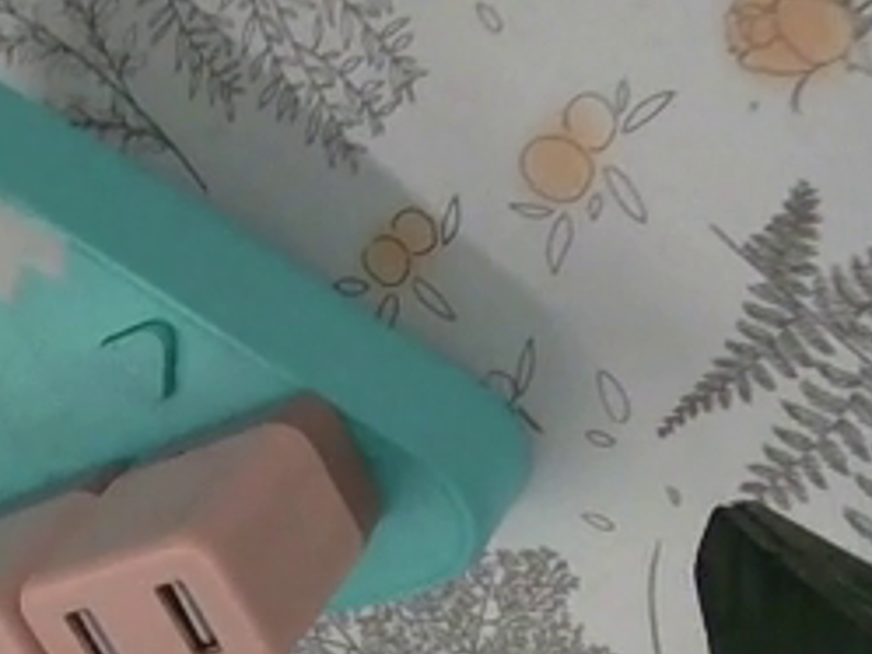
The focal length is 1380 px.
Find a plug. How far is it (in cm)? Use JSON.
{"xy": [187, 582], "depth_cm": 19.2}
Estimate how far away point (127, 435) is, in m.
0.24
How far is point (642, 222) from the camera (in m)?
0.23
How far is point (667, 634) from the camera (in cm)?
24.8
